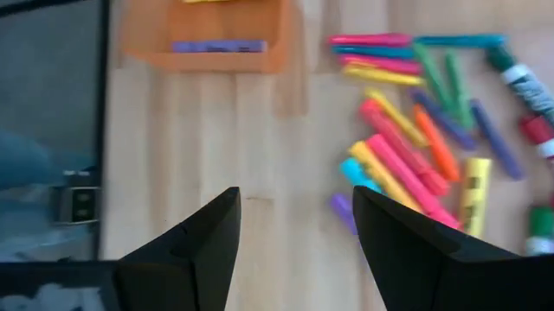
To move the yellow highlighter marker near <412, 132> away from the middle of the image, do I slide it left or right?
right
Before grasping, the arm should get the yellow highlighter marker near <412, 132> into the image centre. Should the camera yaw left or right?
right
